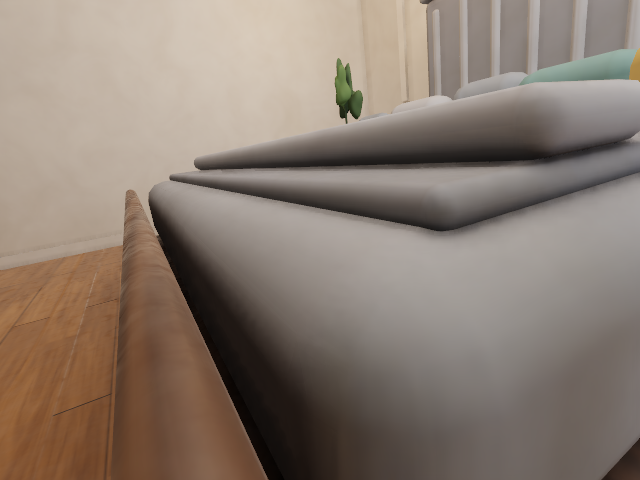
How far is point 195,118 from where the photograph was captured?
114.80 inches

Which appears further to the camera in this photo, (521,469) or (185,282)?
(185,282)

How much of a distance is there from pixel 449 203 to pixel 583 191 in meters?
0.18

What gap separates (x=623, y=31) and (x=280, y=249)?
7.223 ft

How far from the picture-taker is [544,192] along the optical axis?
0.29 metres

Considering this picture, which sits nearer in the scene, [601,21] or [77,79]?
[601,21]

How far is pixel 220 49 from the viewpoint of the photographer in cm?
291.9

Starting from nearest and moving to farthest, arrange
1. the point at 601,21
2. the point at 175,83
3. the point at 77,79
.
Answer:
the point at 601,21 < the point at 77,79 < the point at 175,83

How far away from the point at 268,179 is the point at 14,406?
0.99 meters

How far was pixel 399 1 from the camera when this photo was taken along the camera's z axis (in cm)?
301.4

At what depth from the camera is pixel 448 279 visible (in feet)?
0.66

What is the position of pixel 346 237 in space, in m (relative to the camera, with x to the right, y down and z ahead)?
(0.021, -0.002, 0.265)

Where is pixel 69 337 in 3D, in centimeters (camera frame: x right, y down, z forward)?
(-93.5, 36.4, 127.5)

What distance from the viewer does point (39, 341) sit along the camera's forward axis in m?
1.27

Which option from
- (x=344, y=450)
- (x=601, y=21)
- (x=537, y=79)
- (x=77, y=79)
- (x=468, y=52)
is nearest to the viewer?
(x=344, y=450)

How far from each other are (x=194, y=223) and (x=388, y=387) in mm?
498

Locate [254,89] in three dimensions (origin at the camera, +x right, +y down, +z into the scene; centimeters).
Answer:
(-59.7, -137.3, 311.3)

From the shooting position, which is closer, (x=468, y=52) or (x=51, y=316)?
(x=51, y=316)

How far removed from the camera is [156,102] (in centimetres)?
275.6

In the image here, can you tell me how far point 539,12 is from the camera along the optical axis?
6.194 feet

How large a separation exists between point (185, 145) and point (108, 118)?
1.879 feet

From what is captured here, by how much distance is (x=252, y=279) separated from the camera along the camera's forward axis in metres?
0.31

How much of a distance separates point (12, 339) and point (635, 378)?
5.903ft
